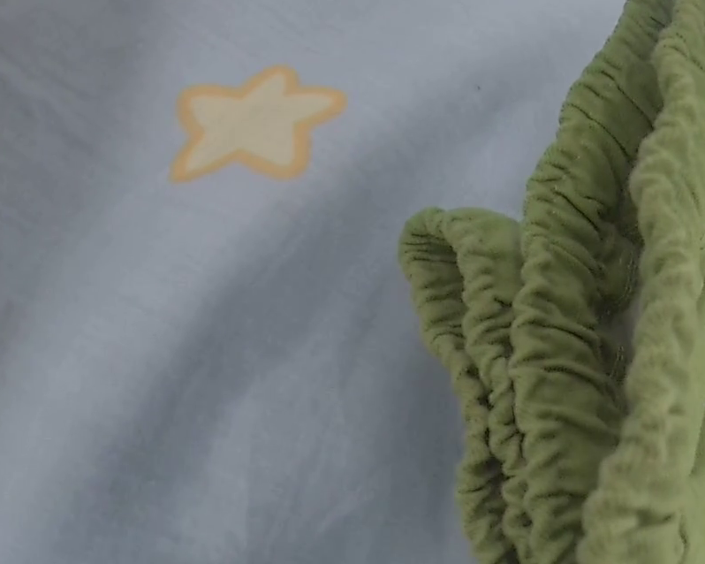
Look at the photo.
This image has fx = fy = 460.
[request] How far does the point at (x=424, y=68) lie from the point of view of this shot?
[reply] 130mm
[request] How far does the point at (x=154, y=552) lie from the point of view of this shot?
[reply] 78mm
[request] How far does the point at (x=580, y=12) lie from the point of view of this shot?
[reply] 173mm
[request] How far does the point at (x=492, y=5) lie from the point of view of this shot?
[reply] 148mm
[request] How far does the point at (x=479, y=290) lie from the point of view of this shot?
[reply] 80mm
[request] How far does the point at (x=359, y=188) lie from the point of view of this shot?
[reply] 112mm
